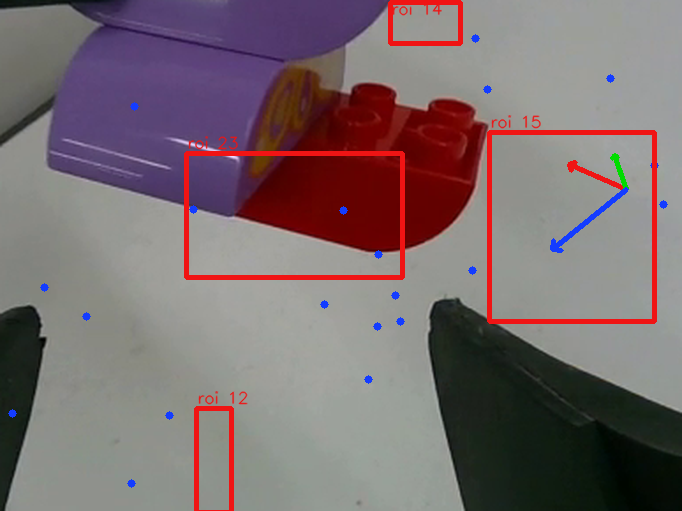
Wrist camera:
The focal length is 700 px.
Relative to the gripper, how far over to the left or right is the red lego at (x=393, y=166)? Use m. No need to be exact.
Right by 0.03m
